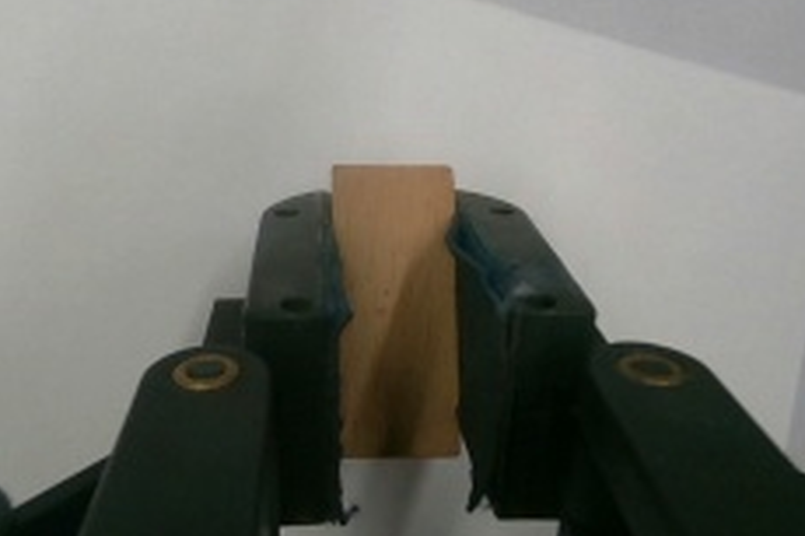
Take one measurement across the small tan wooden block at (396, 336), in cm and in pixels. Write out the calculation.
True span ≈ 3.9 cm
Edges: (392, 165), (399, 455)
Span in pixels = sqrt((399 - 392)^2 + (455 - 165)^2) = 290 px
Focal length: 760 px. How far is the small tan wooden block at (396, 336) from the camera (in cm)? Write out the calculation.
Depth = focal length * true span / span in pixels = 760 * 3.9 / 290 = 10.2 cm
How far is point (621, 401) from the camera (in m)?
0.07
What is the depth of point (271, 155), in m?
0.12
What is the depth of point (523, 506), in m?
0.09
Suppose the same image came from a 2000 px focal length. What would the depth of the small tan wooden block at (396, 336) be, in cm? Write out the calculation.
Depth = focal length * true span / span in pixels = 2000 * 3.9 / 290 = 26.9 cm
